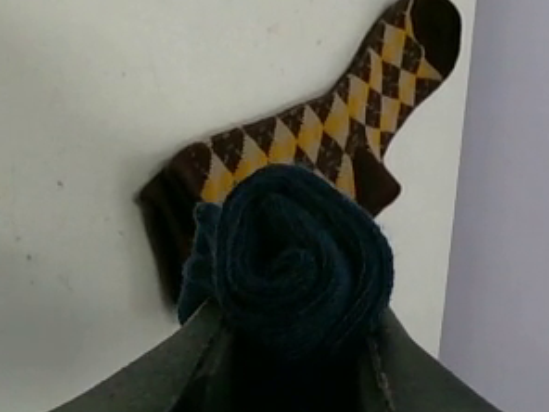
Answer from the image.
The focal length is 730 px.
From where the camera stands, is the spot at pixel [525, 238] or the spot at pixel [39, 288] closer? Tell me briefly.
Closer: the spot at pixel [39, 288]
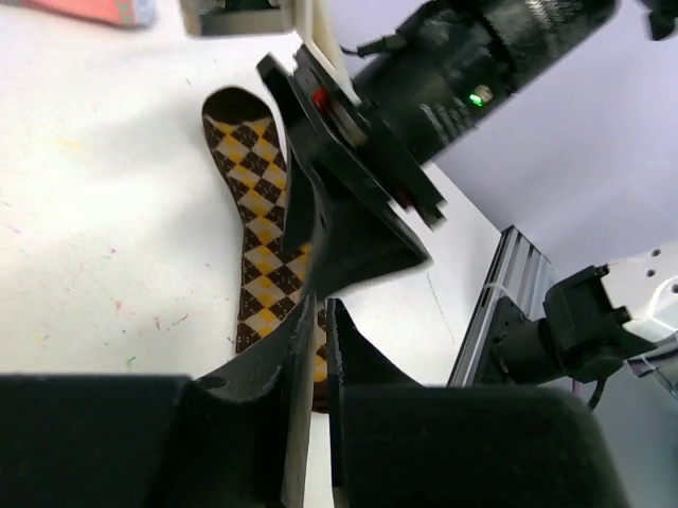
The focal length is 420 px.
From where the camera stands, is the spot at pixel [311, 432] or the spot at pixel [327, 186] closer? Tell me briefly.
Closer: the spot at pixel [311, 432]
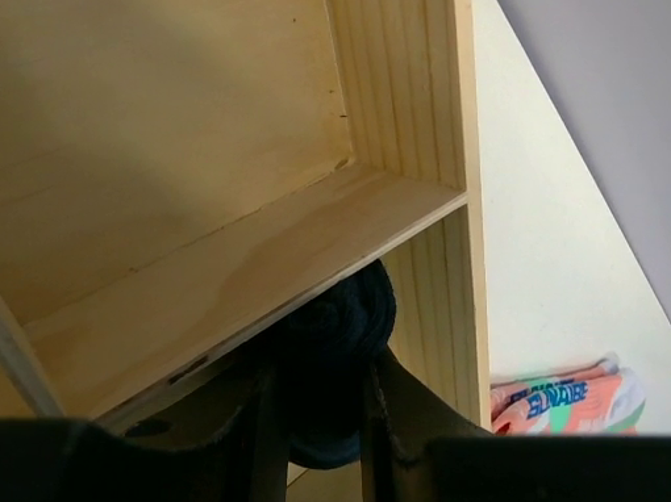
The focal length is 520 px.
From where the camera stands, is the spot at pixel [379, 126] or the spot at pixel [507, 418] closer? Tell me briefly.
Closer: the spot at pixel [379, 126]
